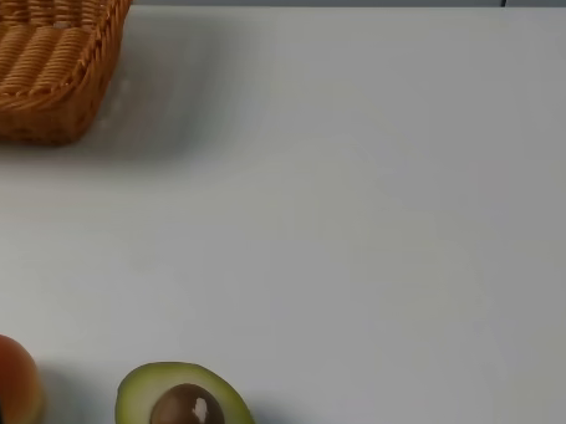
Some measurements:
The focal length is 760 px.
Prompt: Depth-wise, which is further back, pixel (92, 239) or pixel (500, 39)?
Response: Pixel (500, 39).

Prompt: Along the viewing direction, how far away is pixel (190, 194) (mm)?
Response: 520 mm.

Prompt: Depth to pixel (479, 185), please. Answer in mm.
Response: 520 mm.

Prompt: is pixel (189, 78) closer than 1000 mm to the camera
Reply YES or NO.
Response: YES.

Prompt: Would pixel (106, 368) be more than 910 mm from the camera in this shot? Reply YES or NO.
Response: NO.

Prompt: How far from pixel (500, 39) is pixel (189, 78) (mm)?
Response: 256 mm.

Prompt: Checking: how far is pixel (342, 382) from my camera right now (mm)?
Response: 421 mm.

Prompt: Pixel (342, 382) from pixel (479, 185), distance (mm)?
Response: 180 mm.

